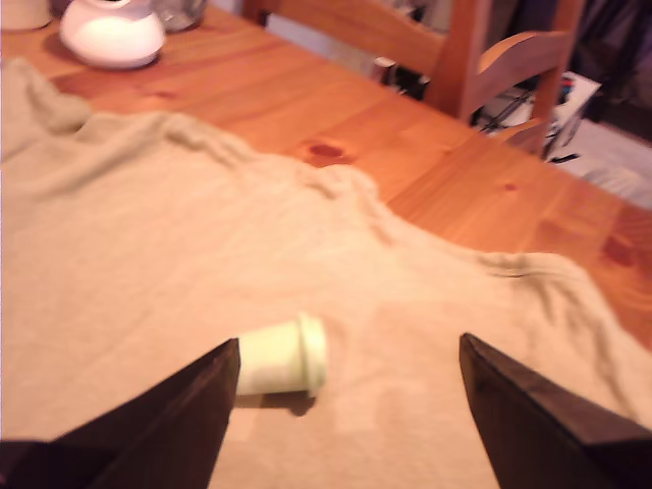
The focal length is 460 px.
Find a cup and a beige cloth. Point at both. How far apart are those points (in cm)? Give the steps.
Cup: at (281, 356), depth: about 18.8 cm
Beige cloth: at (159, 238), depth: about 25.5 cm
Difference across the image: about 8.9 cm
Depth difference = 25.5 - 18.8 = 6.7 cm
Total distance = sqrt(difference across the image^2 + depth difference^2) = sqrt(8.9^2 + 6.7^2) = 11.1 cm
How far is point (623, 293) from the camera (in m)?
0.299
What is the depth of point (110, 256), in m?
0.241
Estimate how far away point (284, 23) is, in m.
0.654
